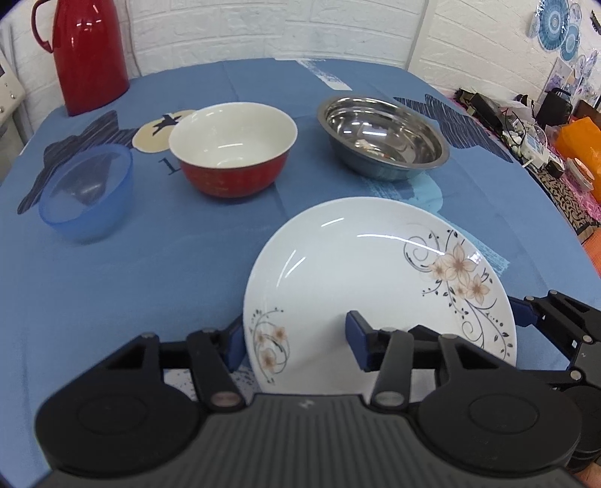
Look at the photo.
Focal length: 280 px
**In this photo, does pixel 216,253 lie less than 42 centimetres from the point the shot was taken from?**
Yes.

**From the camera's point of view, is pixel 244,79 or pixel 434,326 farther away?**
Pixel 244,79.

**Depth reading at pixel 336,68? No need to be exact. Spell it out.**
Fifty centimetres.

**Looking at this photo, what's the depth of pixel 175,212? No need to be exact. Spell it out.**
Twenty-two centimetres.

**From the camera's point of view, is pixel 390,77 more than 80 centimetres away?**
No.

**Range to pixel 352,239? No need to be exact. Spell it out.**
Nineteen centimetres.

